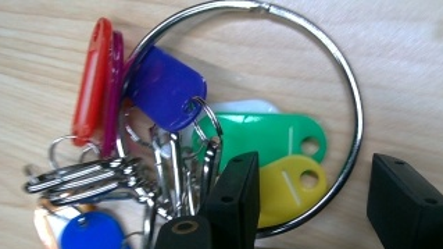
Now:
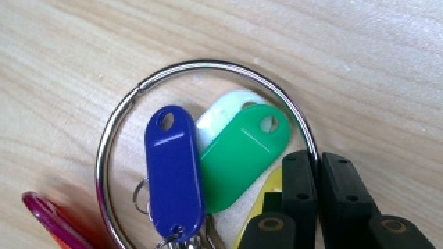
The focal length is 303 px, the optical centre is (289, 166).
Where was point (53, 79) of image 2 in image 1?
out of view
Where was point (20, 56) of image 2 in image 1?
out of view
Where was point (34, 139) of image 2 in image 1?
out of view
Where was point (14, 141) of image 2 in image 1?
out of view
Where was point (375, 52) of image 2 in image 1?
[259, 58]
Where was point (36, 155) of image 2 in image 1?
out of view
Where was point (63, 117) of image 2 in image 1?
out of view
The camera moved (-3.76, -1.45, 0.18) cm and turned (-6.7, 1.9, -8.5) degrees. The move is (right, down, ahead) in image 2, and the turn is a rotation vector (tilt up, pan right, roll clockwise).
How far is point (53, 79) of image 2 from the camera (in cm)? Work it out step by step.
Match in image 1: out of view, so can't triangulate
Depth: about 11.6 cm
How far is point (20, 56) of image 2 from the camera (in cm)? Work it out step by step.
Match in image 1: out of view, so can't triangulate
Depth: about 11.5 cm
